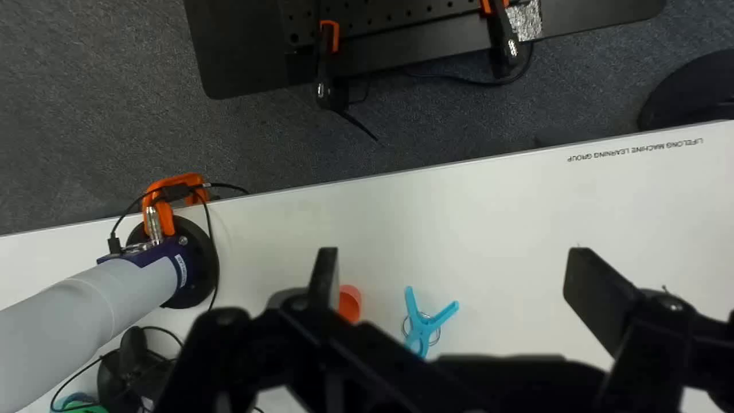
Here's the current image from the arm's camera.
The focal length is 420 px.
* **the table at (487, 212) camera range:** 58.9 centimeters
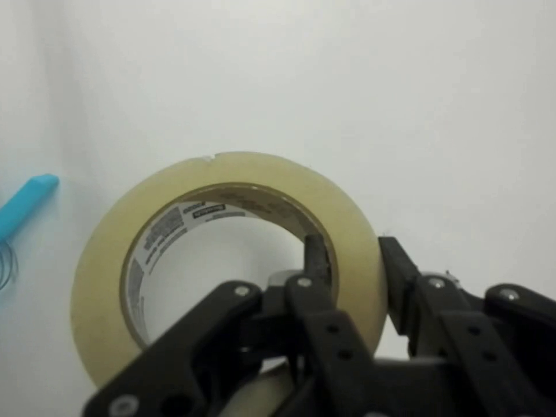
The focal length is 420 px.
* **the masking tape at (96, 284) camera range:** 14.9 centimeters
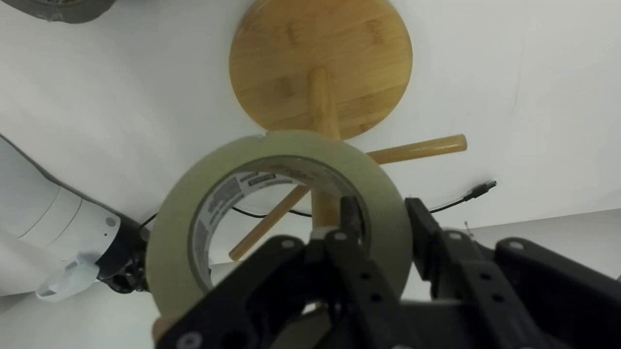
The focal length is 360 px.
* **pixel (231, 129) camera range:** 37.9 centimeters
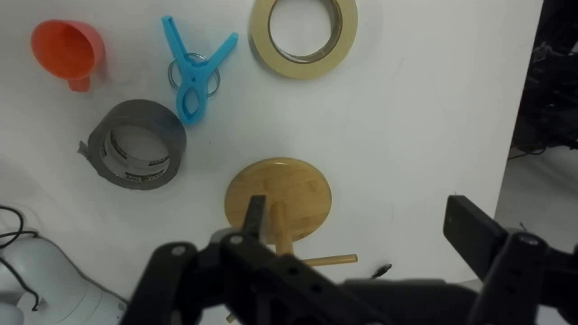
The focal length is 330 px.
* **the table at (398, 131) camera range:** 46.6 centimeters
